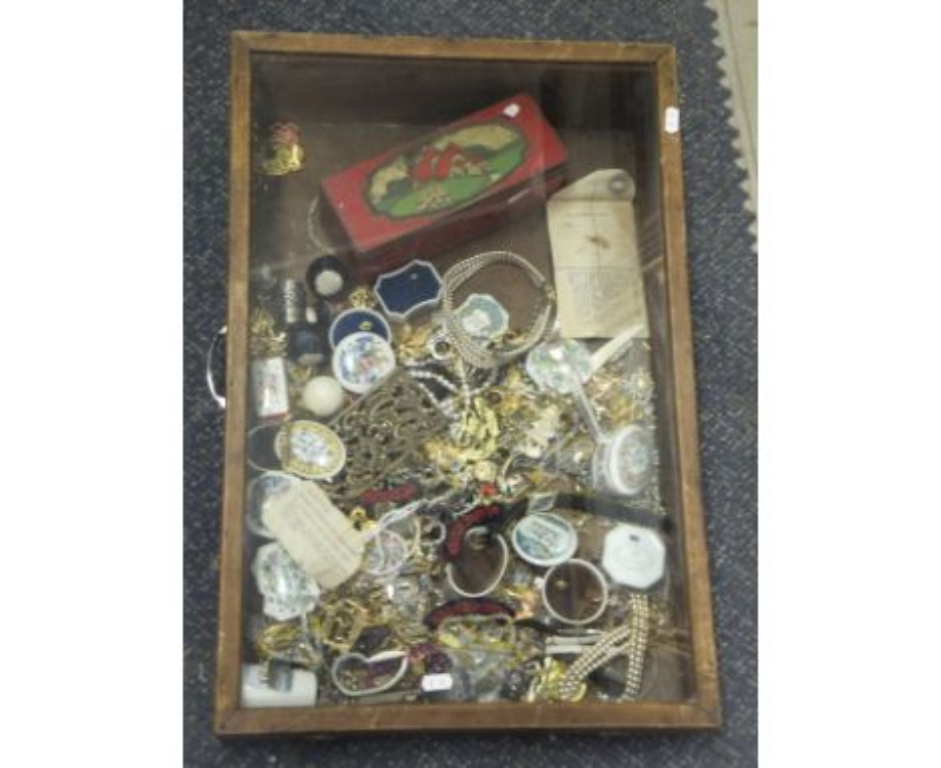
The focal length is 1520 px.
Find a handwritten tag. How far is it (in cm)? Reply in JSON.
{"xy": [598, 256], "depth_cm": 115.7}
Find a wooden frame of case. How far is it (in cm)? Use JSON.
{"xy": [680, 395], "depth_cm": 109.6}
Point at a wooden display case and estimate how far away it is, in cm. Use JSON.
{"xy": [403, 111], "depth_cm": 116.3}
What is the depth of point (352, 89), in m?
1.153
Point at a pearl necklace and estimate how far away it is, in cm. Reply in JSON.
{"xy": [614, 648], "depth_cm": 106.9}
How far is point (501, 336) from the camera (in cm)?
114.2
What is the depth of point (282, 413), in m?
1.092
